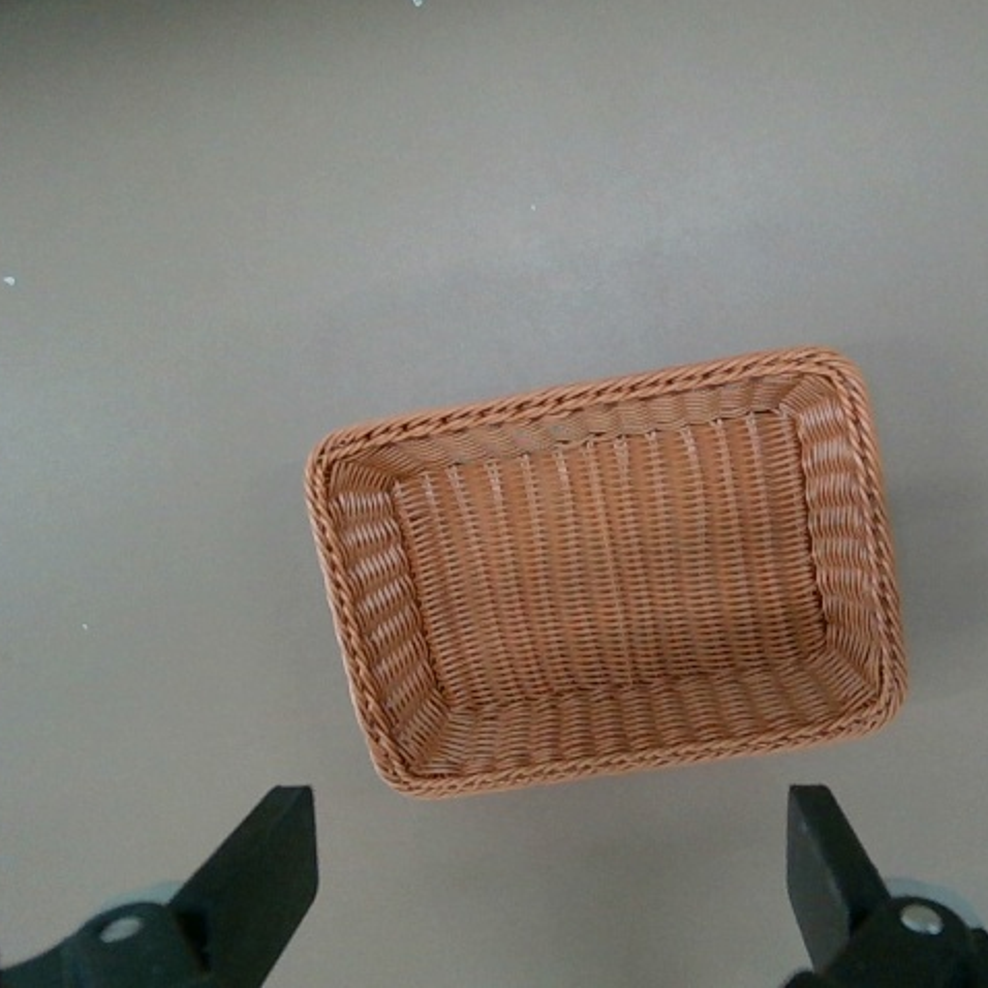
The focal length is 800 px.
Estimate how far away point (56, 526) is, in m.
0.561
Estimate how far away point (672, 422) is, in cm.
52.1
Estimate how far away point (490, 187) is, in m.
0.515
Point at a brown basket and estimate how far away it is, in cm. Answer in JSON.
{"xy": [623, 573], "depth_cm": 54.5}
